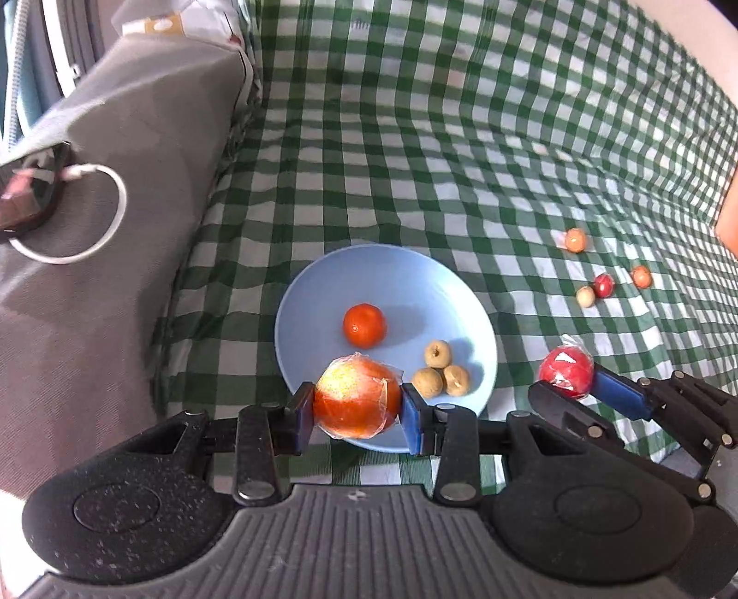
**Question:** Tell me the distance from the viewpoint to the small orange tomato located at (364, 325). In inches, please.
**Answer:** It's roughly 11 in from the lens.

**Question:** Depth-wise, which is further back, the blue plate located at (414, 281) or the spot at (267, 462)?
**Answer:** Looks like the blue plate located at (414, 281).

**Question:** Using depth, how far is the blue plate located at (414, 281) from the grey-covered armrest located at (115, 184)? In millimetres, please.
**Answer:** It's about 279 mm.

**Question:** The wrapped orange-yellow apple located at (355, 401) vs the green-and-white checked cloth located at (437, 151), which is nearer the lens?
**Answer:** The wrapped orange-yellow apple is closer to the camera.

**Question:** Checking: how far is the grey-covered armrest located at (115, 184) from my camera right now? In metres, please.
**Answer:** Maybe 0.18 m.

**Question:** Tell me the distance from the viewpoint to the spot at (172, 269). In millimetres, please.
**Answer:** 267 mm, roughly.

